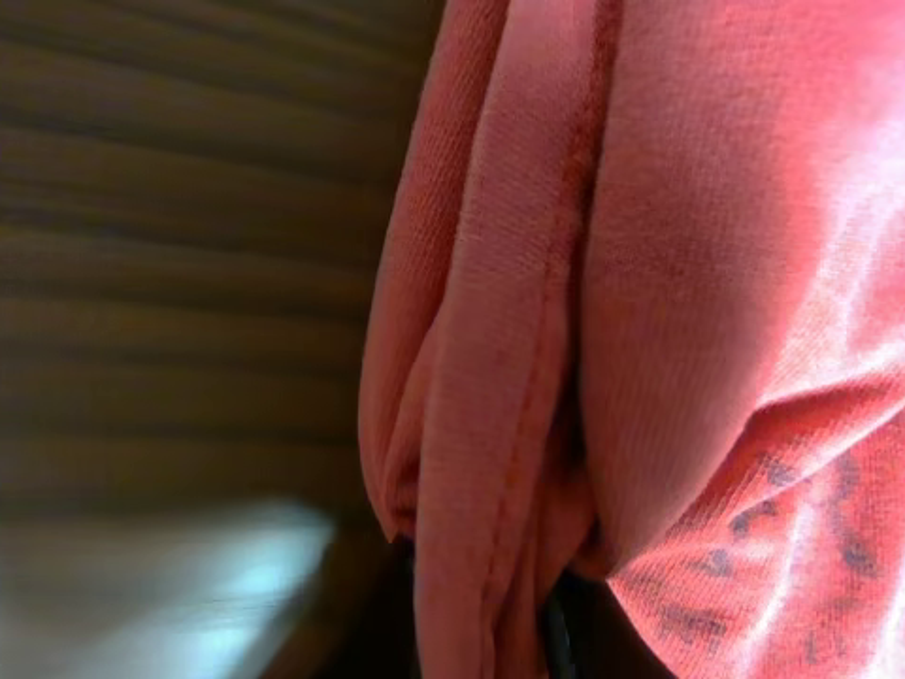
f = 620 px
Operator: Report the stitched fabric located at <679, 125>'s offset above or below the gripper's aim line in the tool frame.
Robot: Up: 6.0 cm.
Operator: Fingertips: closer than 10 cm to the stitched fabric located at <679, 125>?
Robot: Yes.
